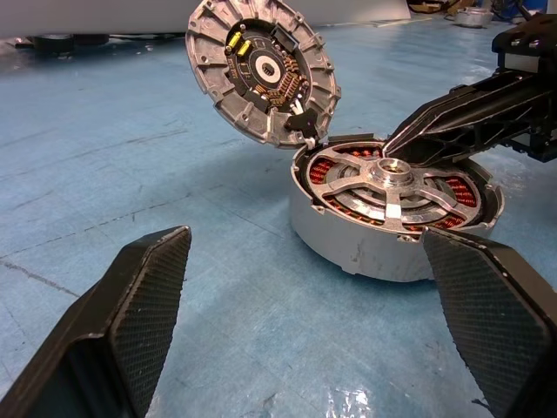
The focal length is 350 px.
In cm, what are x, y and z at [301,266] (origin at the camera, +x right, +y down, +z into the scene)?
(1.0, 2.5, 15.3)

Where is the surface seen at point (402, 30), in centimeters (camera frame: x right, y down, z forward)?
(28.8, -41.9, 78.4)

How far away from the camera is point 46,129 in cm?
26.7

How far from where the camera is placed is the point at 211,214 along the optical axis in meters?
0.183

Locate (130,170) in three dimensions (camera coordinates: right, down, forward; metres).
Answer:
(-0.095, -0.027, 0.220)

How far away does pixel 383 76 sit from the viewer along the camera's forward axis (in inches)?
17.41

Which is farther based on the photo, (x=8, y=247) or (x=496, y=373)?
(x=8, y=247)

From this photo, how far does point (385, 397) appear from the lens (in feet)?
0.349

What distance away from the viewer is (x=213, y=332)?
0.124 meters

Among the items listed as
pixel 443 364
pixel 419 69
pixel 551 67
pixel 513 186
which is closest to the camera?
pixel 443 364

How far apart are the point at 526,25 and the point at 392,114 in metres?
0.162

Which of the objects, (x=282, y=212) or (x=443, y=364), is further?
(x=282, y=212)

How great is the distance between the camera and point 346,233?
132mm

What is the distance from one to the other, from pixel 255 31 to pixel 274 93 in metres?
0.036

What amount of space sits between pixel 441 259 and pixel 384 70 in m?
0.439

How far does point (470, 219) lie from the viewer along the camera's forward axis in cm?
13.9

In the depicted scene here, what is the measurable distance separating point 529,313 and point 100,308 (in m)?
0.079

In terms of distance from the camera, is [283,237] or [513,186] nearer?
[283,237]

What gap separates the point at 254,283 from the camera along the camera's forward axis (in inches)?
5.68

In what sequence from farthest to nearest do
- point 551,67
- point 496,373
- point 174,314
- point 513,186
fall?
point 513,186, point 551,67, point 174,314, point 496,373

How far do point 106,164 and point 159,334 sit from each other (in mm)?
179

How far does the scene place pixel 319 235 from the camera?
5.58 inches

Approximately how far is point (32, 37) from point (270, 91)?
45.3 cm
